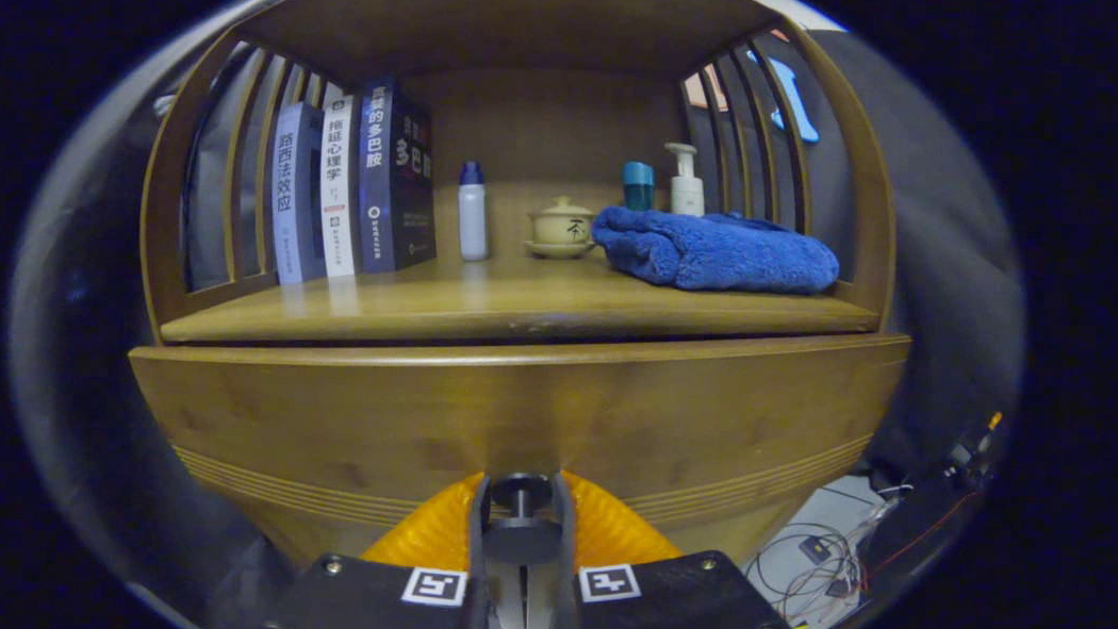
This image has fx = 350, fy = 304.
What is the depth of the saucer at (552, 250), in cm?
41.4
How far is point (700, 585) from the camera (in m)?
0.054
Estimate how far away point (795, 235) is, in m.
0.200
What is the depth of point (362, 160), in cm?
28.7
